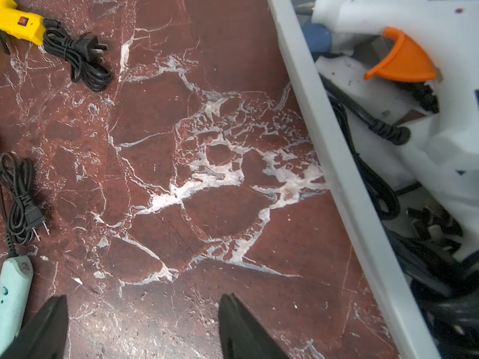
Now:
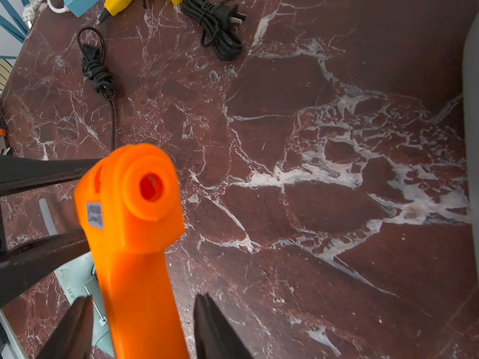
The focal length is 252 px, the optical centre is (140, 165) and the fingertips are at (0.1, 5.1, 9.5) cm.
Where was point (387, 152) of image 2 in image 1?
[254, 143]
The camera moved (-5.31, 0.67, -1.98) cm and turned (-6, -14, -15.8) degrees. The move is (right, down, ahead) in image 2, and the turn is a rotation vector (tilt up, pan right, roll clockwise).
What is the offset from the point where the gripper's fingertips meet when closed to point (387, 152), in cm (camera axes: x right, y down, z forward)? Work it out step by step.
Match in image 1: (254, 143)
Lens distortion: small
With the camera's turn undone = (254, 143) rotated by (6, 14, 15.8) degrees = (346, 158)
Disparity in x = 346 - 387 = -41 px
Pixels from centre = 346 - 140 = 206 px
Depth = (focal length · move right - pixels from centre · move ahead) / disparity = (252 · (-5.31) - 206 · (-1.98)) / (-41) = (-1338.12 - (-407.88)) / (-41) = -930.24 / (-41) = 22.7 cm
Right of the camera = (x - centre x) · depth / focal length = (387 - 140) · 22.7 / 252 = 22.2 cm
Down from the camera = (y - centre y) · depth / focal length = (152 - 165) · 22.7 / 252 = -1.2 cm
From the fingertips = (right, down, depth) - fingertips = (22.2, -1.2, 22.7) - (0.1, 5.1, 9.5) = (22.1, -6.3, 13.2) cm
Between the fingers? no
